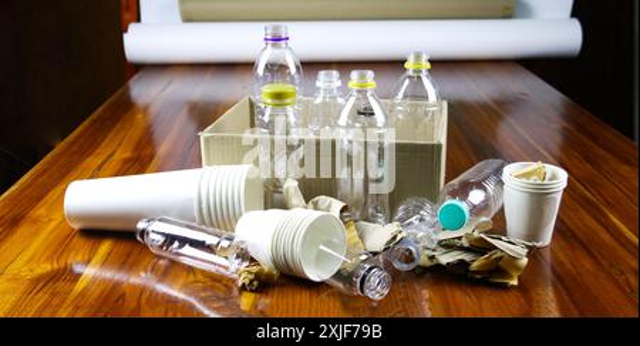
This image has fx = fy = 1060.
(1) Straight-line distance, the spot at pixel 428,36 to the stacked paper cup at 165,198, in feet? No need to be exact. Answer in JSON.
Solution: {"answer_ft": 5}
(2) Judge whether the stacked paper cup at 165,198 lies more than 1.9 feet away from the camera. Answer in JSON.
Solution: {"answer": true}
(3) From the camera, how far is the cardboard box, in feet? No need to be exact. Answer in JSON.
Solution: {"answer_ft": 5}
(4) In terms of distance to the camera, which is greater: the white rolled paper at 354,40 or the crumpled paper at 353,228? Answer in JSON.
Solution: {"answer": "white rolled paper"}
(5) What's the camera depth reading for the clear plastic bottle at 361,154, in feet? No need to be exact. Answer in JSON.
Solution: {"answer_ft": 5}
